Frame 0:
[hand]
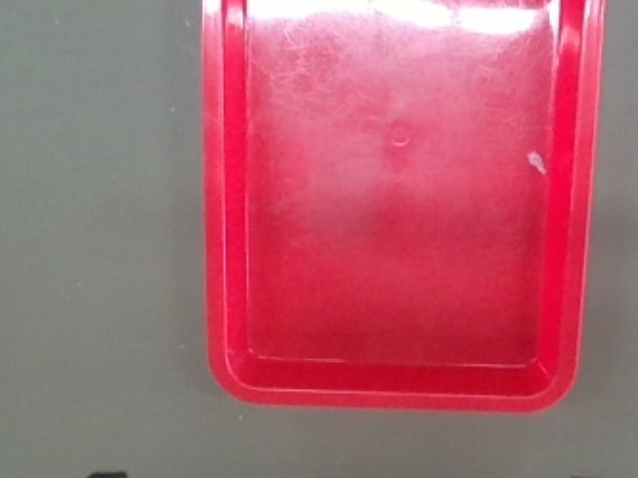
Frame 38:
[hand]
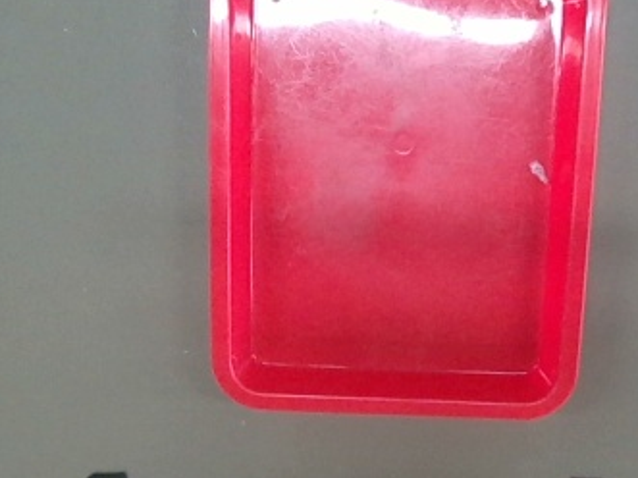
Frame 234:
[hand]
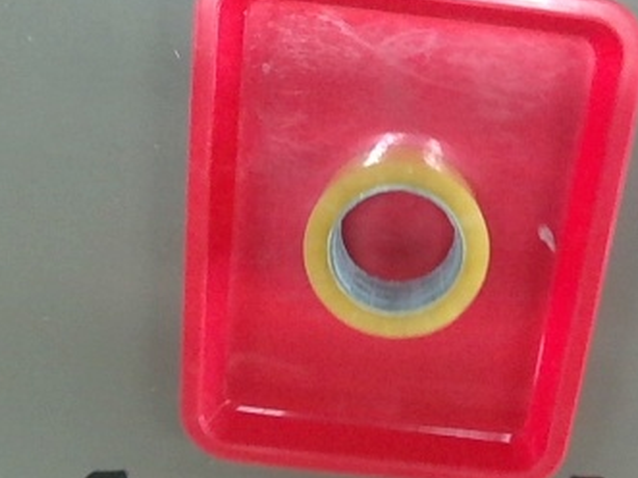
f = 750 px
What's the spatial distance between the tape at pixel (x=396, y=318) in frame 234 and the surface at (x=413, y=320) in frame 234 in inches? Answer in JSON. {"answer_in": 0.4}
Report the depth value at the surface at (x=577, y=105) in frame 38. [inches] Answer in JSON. {"answer_in": 19.3}
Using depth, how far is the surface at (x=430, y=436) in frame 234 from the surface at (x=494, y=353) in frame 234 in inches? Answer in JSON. {"answer_in": 3.0}
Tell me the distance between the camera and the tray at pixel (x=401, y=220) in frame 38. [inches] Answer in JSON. {"answer_in": 21.4}
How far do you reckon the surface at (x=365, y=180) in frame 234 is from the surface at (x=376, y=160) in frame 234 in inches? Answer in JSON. {"answer_in": 0.5}
